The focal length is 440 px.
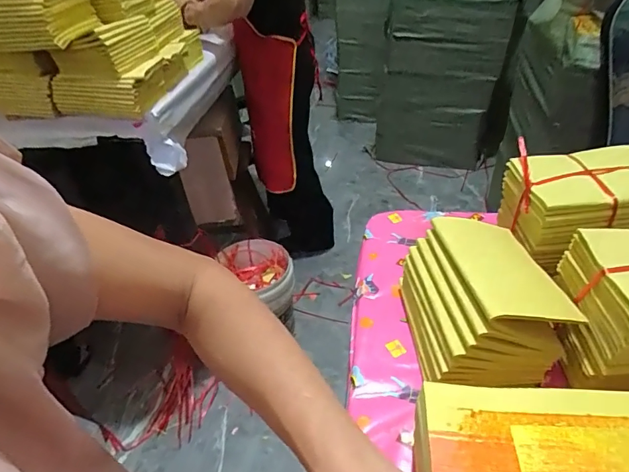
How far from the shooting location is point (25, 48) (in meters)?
0.845

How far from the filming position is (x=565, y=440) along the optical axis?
0.316m

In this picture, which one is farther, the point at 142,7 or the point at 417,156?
the point at 417,156

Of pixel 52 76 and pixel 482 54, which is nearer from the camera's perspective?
pixel 52 76

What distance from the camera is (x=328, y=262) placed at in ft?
5.762

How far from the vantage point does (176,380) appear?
135.5 cm

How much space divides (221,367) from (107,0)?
32.18 inches

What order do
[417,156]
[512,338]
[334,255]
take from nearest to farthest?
1. [512,338]
2. [334,255]
3. [417,156]

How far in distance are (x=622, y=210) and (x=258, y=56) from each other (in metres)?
1.127

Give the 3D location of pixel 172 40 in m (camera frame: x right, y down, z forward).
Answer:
(-0.309, -0.431, 1.010)

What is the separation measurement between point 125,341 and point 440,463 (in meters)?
1.328

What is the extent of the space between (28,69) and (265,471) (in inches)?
40.45

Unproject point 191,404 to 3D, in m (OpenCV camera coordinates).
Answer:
(-0.346, 0.480, 1.307)

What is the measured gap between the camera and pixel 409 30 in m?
1.826

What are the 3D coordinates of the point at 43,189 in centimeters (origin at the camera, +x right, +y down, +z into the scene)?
(-15.0, -2.6, 26.1)

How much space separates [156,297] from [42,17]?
2.340ft

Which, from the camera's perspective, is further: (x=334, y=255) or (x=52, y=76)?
(x=334, y=255)

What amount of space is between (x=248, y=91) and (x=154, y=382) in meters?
0.957

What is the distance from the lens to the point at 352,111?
2.415 metres

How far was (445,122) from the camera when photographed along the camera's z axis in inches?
78.33

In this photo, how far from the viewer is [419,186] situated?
2.083m

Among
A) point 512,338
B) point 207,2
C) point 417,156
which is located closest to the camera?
point 512,338

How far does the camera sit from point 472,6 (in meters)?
1.667
